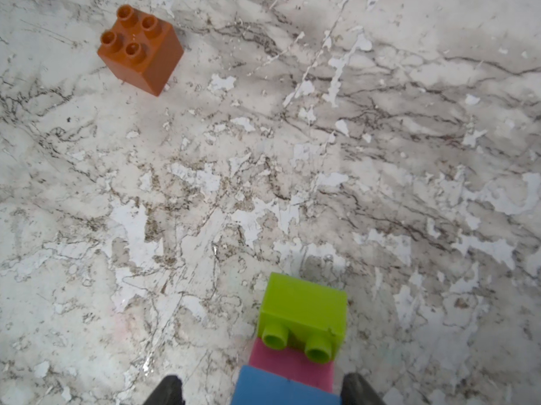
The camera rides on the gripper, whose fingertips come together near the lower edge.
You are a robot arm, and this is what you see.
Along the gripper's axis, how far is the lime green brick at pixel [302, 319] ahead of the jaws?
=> 1.9 cm
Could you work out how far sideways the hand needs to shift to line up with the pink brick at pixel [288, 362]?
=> Right by 1.2 cm
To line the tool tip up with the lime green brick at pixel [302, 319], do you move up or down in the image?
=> Up
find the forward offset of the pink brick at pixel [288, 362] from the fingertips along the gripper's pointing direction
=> 1.4 cm
